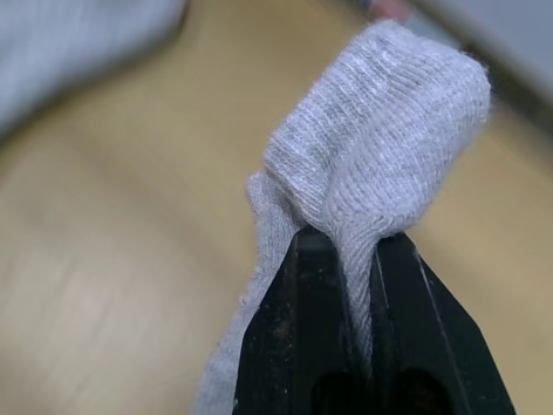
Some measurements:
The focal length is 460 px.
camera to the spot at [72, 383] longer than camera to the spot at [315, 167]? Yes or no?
yes

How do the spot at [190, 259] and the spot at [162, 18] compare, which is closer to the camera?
spot at [190, 259]

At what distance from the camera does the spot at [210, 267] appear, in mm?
185

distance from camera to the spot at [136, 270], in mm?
183

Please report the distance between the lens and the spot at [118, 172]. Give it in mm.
198

